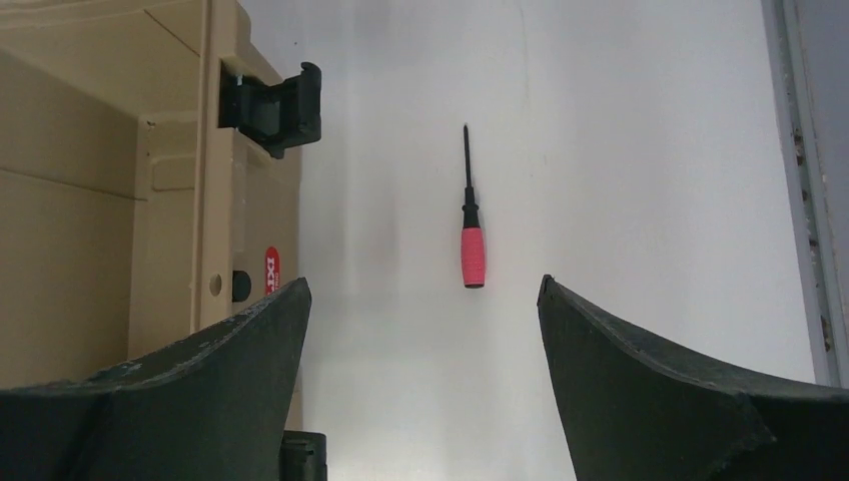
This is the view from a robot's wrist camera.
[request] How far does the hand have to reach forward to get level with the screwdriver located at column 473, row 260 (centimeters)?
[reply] 15.6 centimeters.
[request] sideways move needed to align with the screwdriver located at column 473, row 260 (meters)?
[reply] Right 0.043 meters.
